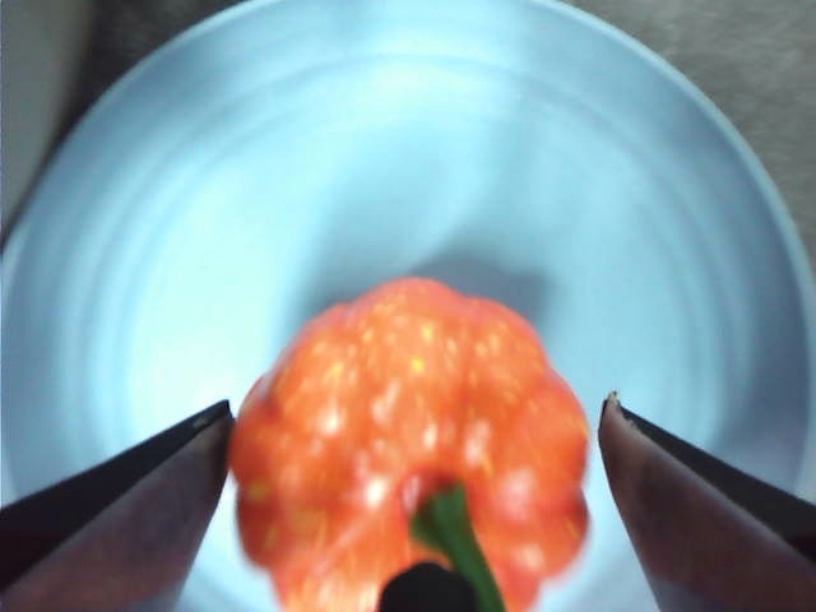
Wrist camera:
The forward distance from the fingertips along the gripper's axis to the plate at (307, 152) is 0.05 m.
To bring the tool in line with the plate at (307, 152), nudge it left.
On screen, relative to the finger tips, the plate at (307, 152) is higher.
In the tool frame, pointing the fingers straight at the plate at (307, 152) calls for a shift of 0.03 m to the left and 0.05 m up.
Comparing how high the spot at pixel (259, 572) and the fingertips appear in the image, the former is lower.
